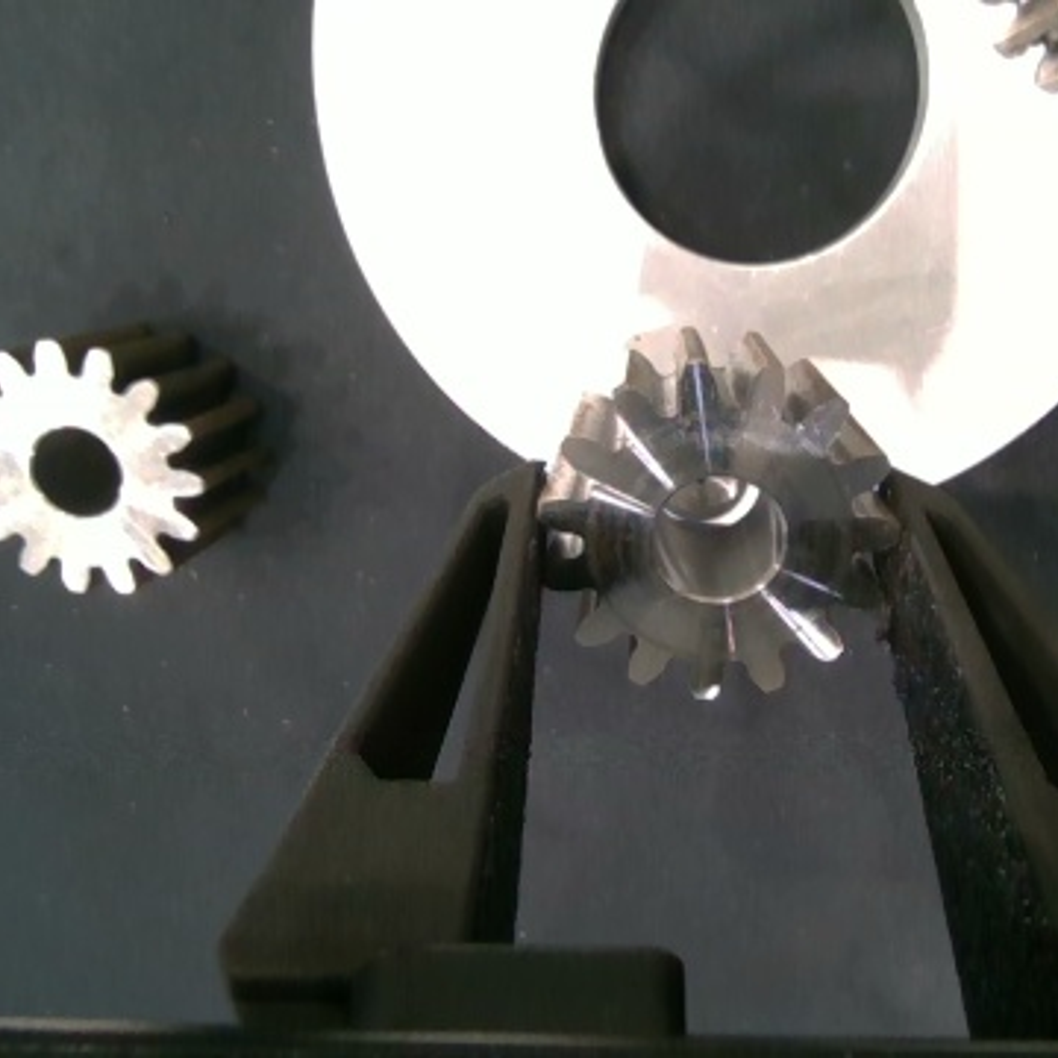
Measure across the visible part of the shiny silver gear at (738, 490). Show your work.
Physical size ≈ 3.8 cm
Edge pixels: (628, 635), (822, 381)
Size in the image = √((822 − 628)² + (635 − 381)²) = 320 px
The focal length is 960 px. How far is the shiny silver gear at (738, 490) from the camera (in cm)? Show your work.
Distance from the camera = focal length × physical size / size in the image = 960 × 3.8 / 320 = 11.4 cm
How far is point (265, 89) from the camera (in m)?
0.153
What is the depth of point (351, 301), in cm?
16.3
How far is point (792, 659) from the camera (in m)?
0.180
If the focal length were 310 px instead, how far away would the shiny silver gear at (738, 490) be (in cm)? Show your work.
Distance from the camera = focal length × physical size / size in the image = 310 × 3.8 / 320 = 3.7 cm
